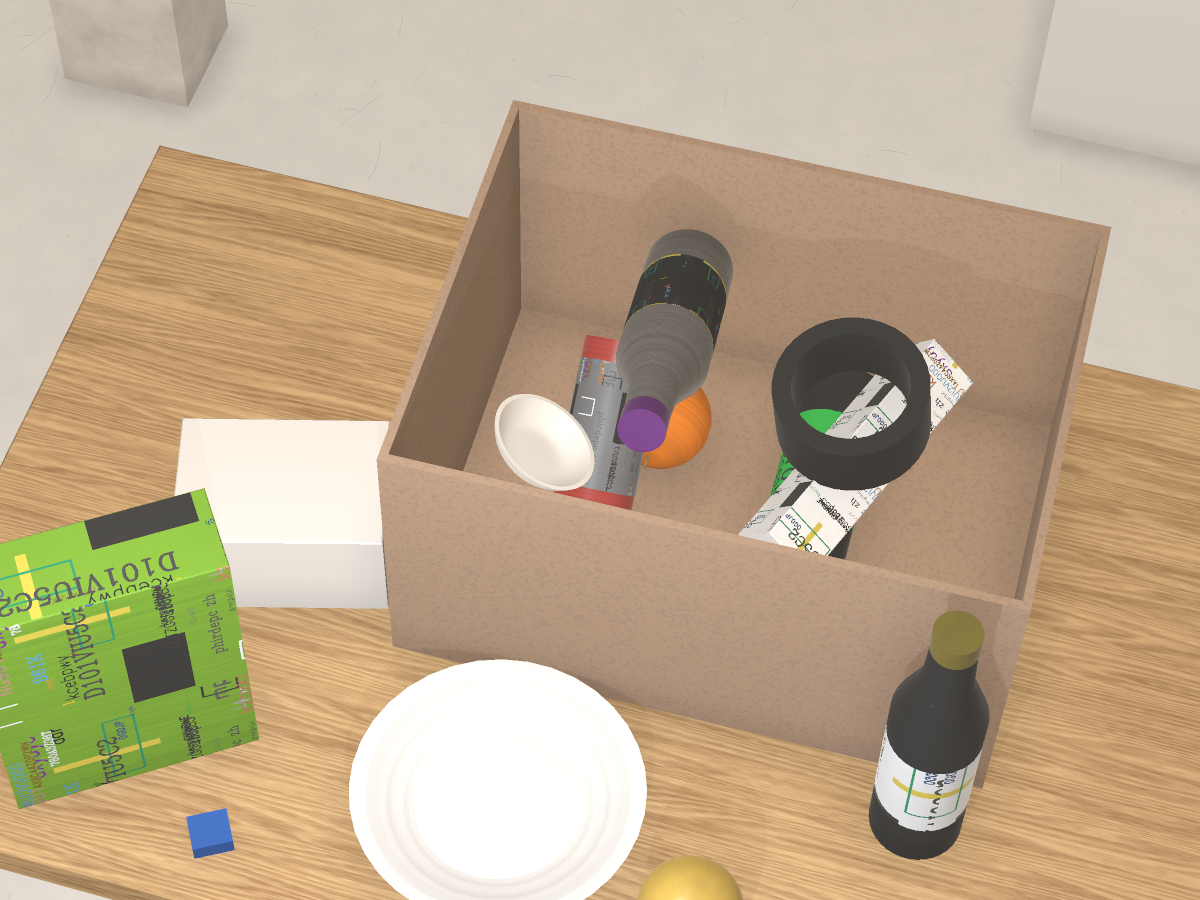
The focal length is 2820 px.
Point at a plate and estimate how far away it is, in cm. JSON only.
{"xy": [497, 786], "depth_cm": 181.9}
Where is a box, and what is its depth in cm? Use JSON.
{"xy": [292, 507], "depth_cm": 184.6}
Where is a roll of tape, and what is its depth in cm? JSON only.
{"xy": [845, 355], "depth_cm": 183.3}
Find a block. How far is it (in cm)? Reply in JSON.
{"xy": [210, 833], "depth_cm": 178.7}
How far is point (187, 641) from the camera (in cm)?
171.5
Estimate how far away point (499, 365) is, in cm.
200.7
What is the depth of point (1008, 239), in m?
1.84
